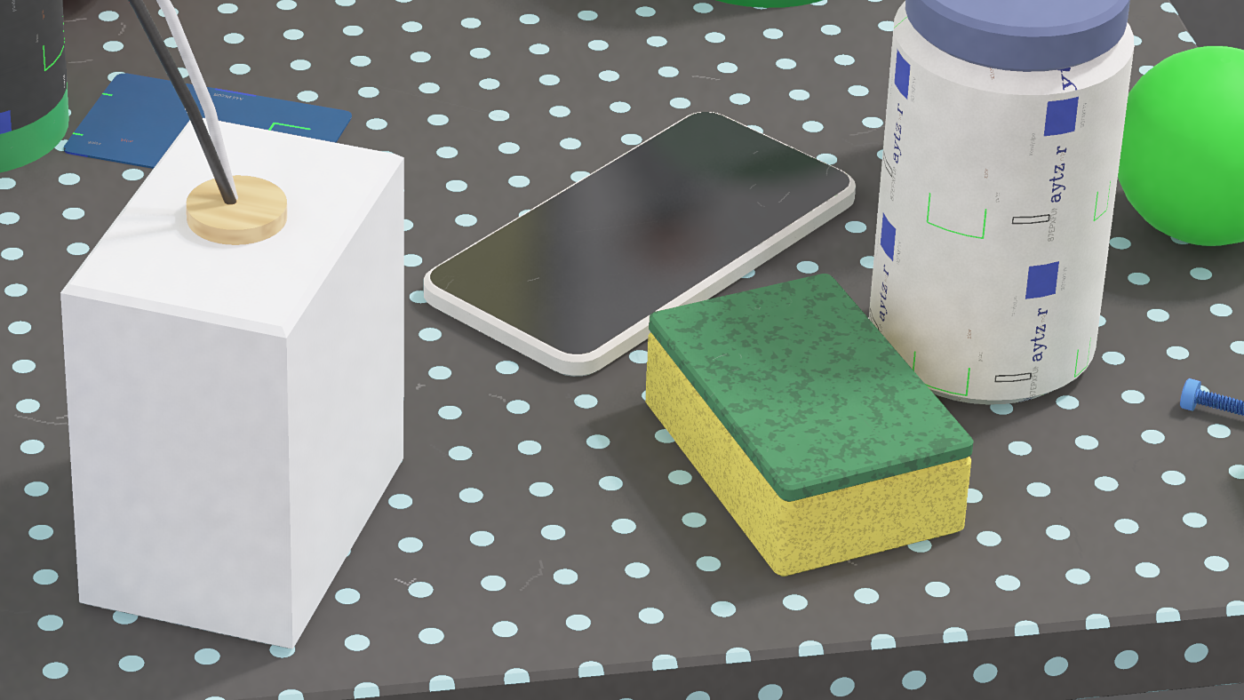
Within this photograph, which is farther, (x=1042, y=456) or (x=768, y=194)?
(x=768, y=194)

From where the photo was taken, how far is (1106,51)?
1130 mm

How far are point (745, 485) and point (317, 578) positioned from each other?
0.129m

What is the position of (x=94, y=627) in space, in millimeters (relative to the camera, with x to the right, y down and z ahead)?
(-149, 79, 1091)

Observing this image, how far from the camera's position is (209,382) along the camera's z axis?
103.8cm

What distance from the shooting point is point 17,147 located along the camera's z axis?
50.47 inches

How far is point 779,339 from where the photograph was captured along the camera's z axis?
1159 millimetres

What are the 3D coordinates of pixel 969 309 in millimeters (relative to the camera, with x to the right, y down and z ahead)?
(105, -12, 1168)

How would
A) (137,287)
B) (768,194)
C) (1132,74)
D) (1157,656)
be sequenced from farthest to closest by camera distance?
1. (1132,74)
2. (768,194)
3. (1157,656)
4. (137,287)

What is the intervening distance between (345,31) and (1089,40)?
13.38 inches

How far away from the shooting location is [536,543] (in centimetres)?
112.9

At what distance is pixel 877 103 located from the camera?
133.9 cm

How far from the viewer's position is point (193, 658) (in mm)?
1081

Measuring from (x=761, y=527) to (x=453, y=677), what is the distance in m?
0.105

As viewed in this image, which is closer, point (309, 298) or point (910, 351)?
point (309, 298)

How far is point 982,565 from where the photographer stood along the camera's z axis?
112.8 centimetres

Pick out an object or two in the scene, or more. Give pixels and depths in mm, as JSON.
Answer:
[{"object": "sponge", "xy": [807, 424], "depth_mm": 1124}]

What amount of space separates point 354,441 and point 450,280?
13.3cm
